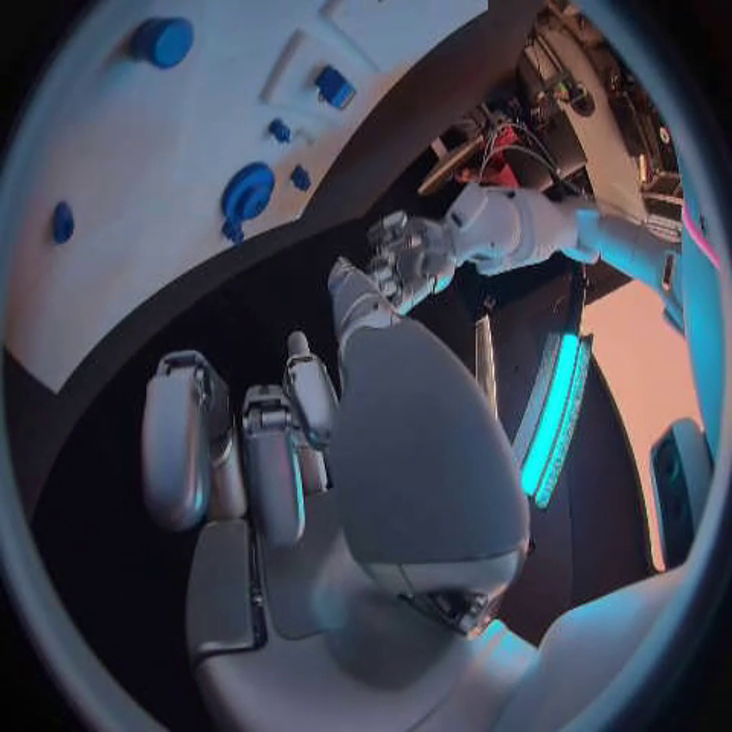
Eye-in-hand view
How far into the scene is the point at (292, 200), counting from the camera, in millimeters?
261 millimeters.
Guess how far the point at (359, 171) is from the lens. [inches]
13.5 inches.
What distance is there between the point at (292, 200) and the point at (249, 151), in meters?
0.141 meters.
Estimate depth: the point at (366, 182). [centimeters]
41.9 centimeters.
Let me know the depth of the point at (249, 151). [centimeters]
12.8 centimeters.
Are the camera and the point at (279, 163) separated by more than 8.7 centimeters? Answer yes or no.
Yes.
